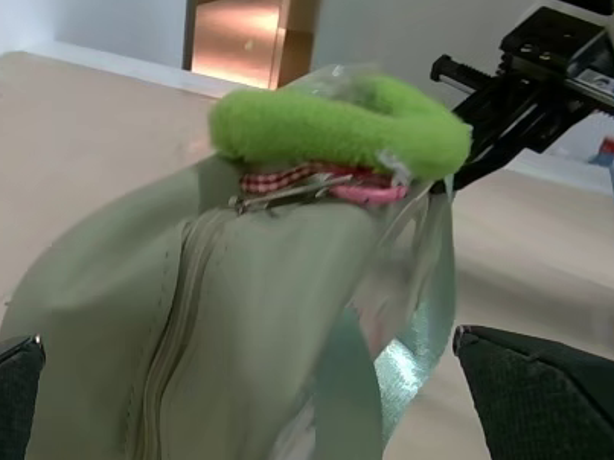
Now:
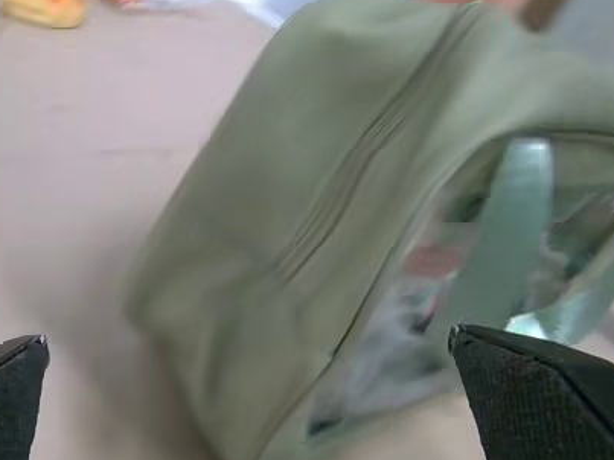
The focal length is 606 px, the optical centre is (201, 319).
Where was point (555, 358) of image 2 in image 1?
on the gripper
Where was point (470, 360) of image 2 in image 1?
on the gripper
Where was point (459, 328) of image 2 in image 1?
on the gripper
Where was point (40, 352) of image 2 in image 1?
on the gripper
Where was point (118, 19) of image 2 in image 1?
out of view
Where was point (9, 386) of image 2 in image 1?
on the gripper
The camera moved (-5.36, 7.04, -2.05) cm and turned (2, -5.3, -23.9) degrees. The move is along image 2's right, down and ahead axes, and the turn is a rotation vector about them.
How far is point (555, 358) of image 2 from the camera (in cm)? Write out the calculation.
Match in image 1: it moves with the camera, so can't triangulate
Estimated depth ≈ 7.9 cm
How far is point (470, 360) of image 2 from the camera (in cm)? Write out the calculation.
Match in image 1: it moves with the camera, so can't triangulate
Estimated depth ≈ 9.9 cm
